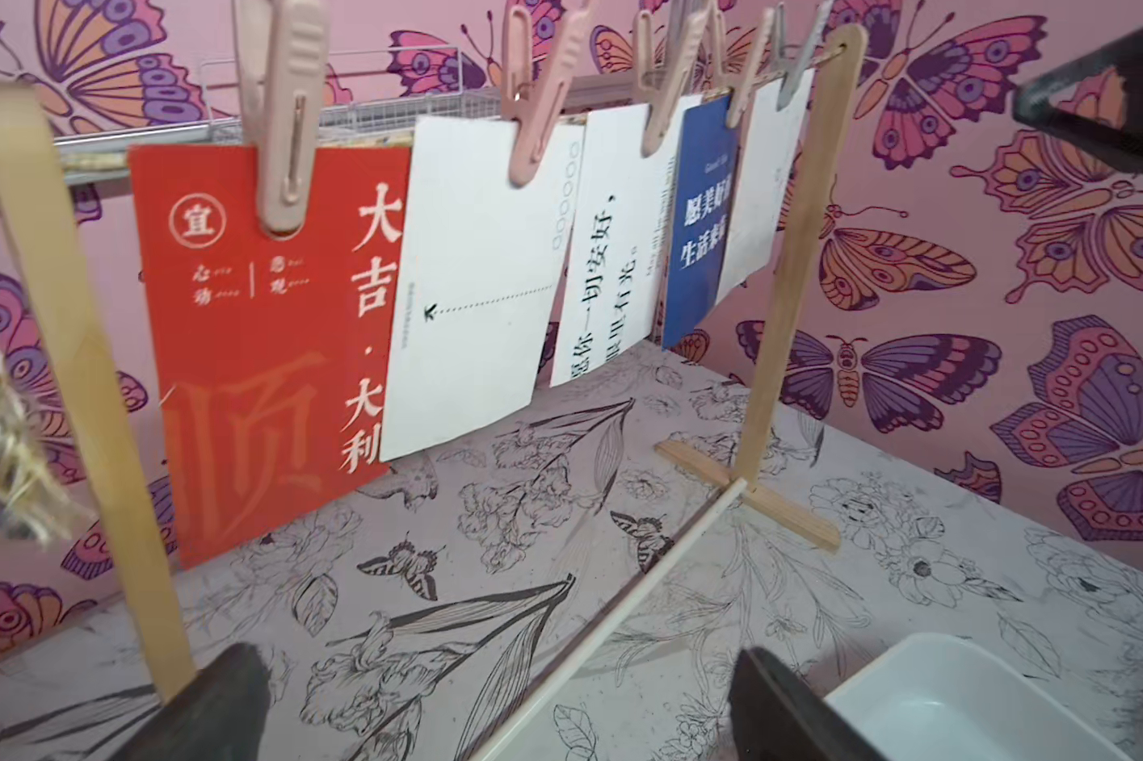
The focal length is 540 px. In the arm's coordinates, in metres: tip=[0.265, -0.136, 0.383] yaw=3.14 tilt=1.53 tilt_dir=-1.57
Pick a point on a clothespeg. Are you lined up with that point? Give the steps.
Clothespeg: pixel (280, 20)
Where the gripper would land if lowered straight down: below the image
Gap right in the image ≈ -0.053 m
Gap up in the image ≈ 0.104 m
Image right, in the arm's axes = (cos(yaw), sin(yaw)) = (cos(3.14), sin(3.14)) = (-1.000, 0.002)
Image up, in the arm's axes = (-sin(yaw), cos(yaw)) = (-0.002, -1.000)
Move = gap right × image right + gap up × image up = -0.053 × (-1.000, 0.002) + 0.104 × (-0.002, -1.000) = (0.053, -0.104) m
New position = tip + move = (0.265, -0.136) + (0.053, -0.104) = (0.318, -0.240) m
Length of the move = √(0.053² + (-0.104)²) = 0.117 m
Lined up (within 0.02 m)? 0.117 ≥ 0.02, so no
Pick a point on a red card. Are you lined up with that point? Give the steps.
Red card: pixel (270, 312)
Where the gripper would land if lowered straight down: below the image
Gap right in the image ≈ -0.075 m
Gap up in the image ≈ 0.106 m
Image right, in the arm's axes = (cos(yaw), sin(yaw)) = (cos(3.14), sin(3.14)) = (-1.000, 0.002)
Image up, in the arm's axes = (-sin(yaw), cos(yaw)) = (-0.002, -1.000)
Move = gap right × image right + gap up × image up = -0.075 × (-1.000, 0.002) + 0.106 × (-0.002, -1.000) = (0.075, -0.106) m
New position = tip + move = (0.265, -0.136) + (0.075, -0.106) = (0.340, -0.242) m
Length of the move = √(0.075² + (-0.106)²) = 0.130 m
Lined up (within 0.02 m)? 0.130 ≥ 0.02, so no
